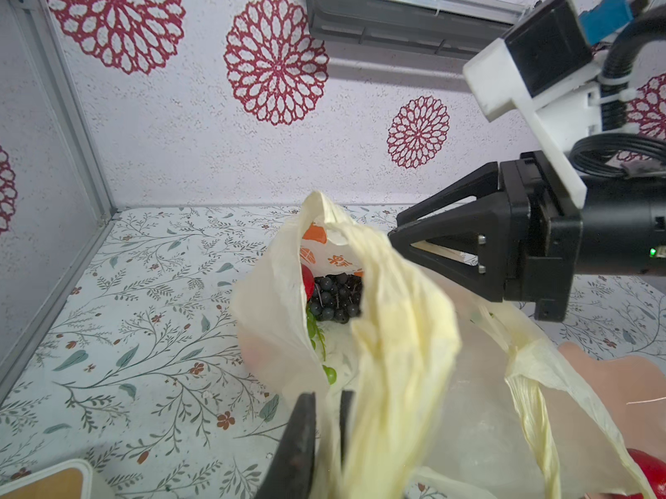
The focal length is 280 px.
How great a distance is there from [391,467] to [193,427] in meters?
0.316

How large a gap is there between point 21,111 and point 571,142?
0.667m

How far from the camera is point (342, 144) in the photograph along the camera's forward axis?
0.674m

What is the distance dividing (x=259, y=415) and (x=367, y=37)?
59.4 centimetres

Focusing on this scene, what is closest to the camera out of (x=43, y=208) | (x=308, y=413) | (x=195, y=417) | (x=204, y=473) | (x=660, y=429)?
(x=308, y=413)

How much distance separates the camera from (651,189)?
0.460ft

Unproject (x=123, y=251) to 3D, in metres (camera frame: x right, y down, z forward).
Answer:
(-0.369, 0.003, 0.489)

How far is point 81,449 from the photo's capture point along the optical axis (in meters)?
0.277

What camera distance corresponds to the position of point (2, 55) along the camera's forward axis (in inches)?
15.20

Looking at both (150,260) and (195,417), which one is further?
(150,260)

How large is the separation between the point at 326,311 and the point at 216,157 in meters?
0.429

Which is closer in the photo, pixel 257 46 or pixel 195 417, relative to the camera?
pixel 195 417

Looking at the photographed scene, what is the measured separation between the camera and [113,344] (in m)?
0.362

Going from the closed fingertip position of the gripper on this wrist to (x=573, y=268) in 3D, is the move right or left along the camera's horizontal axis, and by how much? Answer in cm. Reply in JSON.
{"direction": "right", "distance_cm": 12.5}

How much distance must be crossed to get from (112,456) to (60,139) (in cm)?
50.4

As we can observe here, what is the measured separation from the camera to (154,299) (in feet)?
1.387

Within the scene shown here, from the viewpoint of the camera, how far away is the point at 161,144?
57.8 centimetres

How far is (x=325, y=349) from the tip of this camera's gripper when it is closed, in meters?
0.305

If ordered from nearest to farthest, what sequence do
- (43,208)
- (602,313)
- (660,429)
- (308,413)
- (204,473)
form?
(308,413) → (204,473) → (660,429) → (43,208) → (602,313)

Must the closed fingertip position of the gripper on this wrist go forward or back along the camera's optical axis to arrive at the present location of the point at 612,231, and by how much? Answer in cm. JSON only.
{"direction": "forward", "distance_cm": 4.6}

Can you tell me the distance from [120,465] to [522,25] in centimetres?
44.2

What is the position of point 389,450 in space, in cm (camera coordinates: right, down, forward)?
(1.4, 4.8, 7.2)

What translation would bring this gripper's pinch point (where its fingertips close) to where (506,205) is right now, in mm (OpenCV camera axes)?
(96, -73, 58)

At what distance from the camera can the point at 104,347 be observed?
1.170 ft

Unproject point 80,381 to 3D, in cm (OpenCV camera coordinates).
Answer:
(-29.3, 14.4, 32.4)

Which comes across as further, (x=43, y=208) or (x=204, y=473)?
(x=43, y=208)

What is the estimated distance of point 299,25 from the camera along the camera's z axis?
20.55 inches
